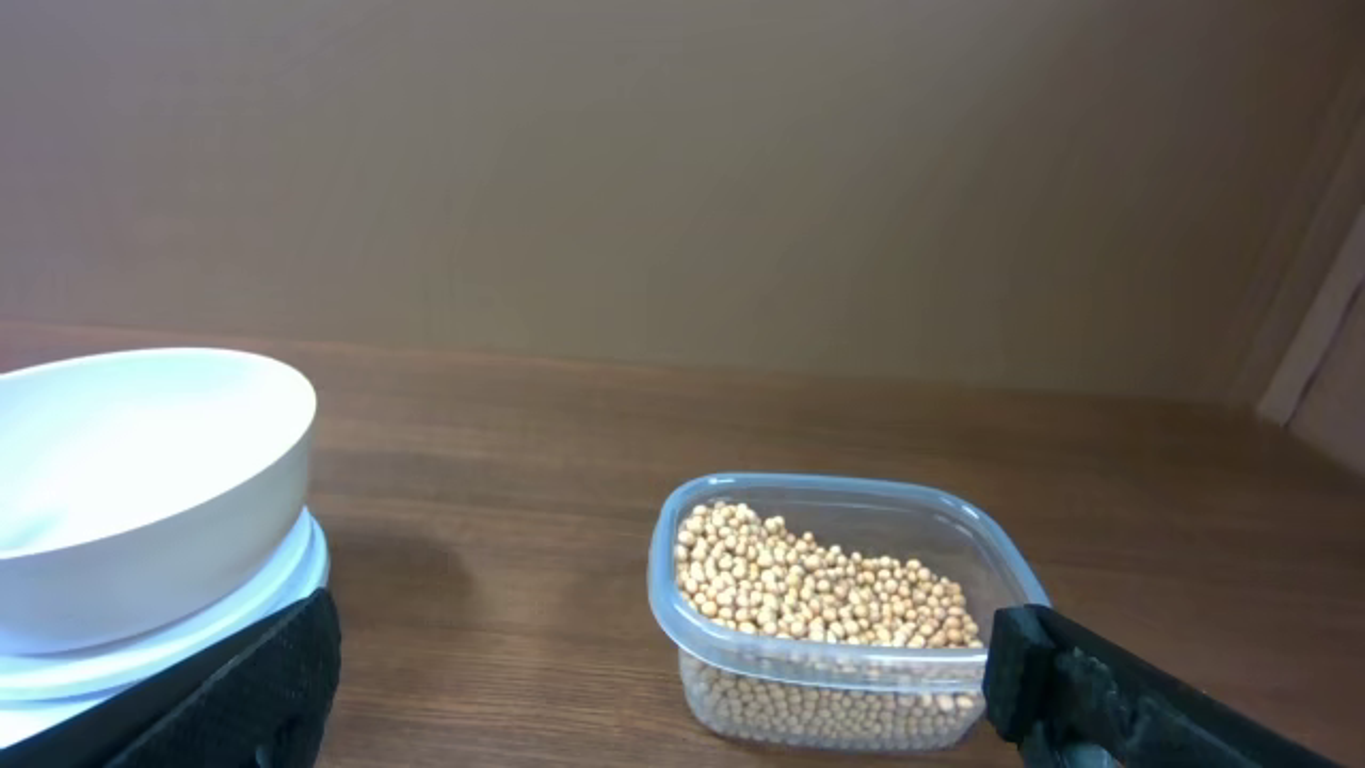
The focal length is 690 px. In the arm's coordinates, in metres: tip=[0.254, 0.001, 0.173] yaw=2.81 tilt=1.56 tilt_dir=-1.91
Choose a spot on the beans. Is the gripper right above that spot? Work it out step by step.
Beans: pixel (822, 587)
Spot straight below the gripper: below the image
Offset right in the image ~ 0.076 m
Offset up in the image ~ 0.172 m
Image right, in the arm's axes = (cos(yaw), sin(yaw)) = (cos(2.81), sin(2.81)) = (-0.946, 0.326)
Image up, in the arm's axes = (-sin(yaw), cos(yaw)) = (-0.326, -0.946)
Move = offset right * image right + offset up * image up = 0.076 * (-0.946, 0.326) + 0.172 * (-0.326, -0.946) = (-0.128, -0.138) m
New position = tip + move = (0.254, 0.001) + (-0.128, -0.138) = (0.126, -0.137) m
Distance to move = sqrt((-0.128)**2 + (-0.138)**2) = 0.188 m
Lined up (within 0.02 m)? 0.188 >= 0.02, so no
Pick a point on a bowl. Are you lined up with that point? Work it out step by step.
Bowl: pixel (129, 491)
Spot straight below the gripper: below the image
Offset right in the image ~ -0.266 m
Offset up in the image ~ 0.215 m
Image right, in the arm's axes = (cos(yaw), sin(yaw)) = (cos(2.81), sin(2.81)) = (-0.946, 0.326)
Image up, in the arm's axes = (-sin(yaw), cos(yaw)) = (-0.326, -0.946)
Move = offset right * image right + offset up * image up = -0.266 * (-0.946, 0.326) + 0.215 * (-0.326, -0.946) = (0.182, -0.290) m
New position = tip + move = (0.254, 0.001) + (0.182, -0.290) = (0.436, -0.289) m
Distance to move = sqrt(0.182**2 + (-0.290)**2) = 0.342 m
Lined up (within 0.02 m)? 0.342 >= 0.02, so no
